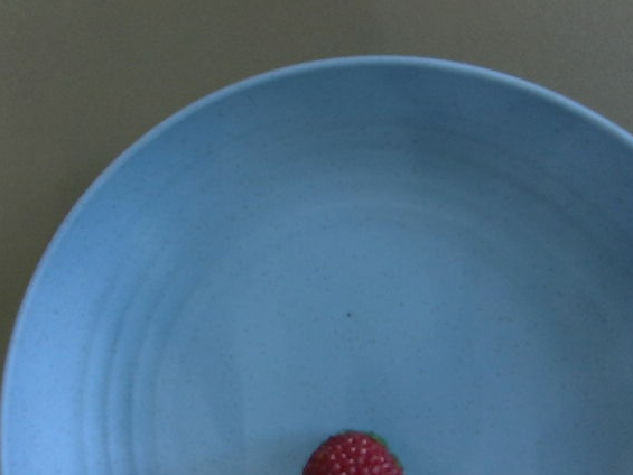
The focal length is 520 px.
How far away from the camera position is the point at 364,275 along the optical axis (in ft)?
0.555

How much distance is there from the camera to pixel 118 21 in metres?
0.190

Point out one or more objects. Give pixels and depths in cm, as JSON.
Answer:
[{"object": "plate", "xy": [356, 242], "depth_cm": 16.9}, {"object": "strawberry", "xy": [352, 468], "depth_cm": 15.8}]

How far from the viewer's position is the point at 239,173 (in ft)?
0.542

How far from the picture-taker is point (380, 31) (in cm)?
17.0

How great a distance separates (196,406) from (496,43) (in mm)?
156

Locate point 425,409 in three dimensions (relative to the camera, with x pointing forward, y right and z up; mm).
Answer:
(166, 35, -55)

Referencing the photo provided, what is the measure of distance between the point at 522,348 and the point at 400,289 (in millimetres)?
41

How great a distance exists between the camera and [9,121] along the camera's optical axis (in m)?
0.199

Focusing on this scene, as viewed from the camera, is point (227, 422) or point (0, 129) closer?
point (227, 422)

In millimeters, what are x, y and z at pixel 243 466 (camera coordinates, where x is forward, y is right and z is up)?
(177, -25, -78)

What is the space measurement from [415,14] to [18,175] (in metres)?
0.157

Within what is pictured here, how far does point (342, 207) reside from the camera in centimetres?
16.9

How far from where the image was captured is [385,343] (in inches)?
6.62

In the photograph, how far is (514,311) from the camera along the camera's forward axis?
0.525 feet

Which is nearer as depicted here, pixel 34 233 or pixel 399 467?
pixel 399 467

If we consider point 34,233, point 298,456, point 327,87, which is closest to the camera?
point 327,87

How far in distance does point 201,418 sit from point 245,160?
0.292 feet
